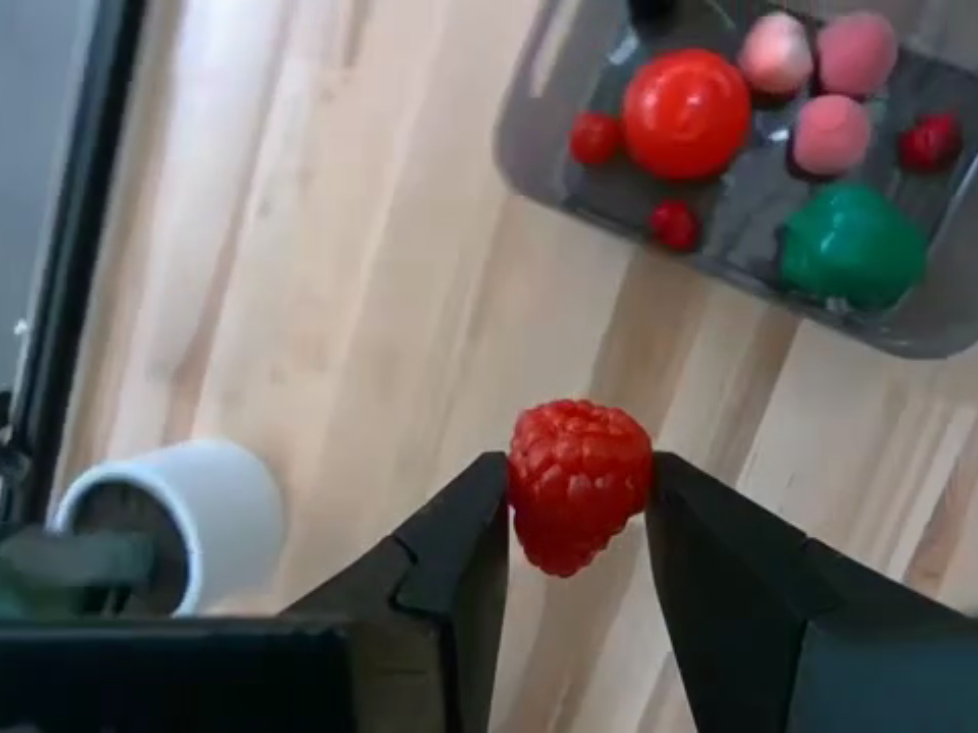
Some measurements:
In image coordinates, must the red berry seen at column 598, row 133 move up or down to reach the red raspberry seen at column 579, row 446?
down
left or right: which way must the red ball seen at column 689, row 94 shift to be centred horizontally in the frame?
left
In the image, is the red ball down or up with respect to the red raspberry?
up
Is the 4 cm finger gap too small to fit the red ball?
yes
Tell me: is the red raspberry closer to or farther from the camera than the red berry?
closer
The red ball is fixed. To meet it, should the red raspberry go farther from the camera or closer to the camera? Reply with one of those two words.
farther
